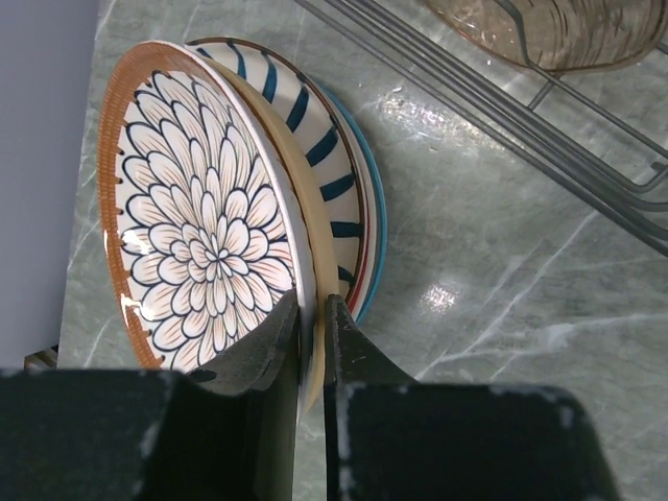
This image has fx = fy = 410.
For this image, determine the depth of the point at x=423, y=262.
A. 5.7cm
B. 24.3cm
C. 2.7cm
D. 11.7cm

B

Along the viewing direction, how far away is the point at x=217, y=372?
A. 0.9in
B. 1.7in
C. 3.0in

C

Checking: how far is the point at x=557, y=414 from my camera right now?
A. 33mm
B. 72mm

A

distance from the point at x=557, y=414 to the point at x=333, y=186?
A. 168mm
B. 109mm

A

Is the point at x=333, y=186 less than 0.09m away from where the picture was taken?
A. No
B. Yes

A

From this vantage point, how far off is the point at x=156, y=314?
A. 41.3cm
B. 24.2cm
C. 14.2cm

B

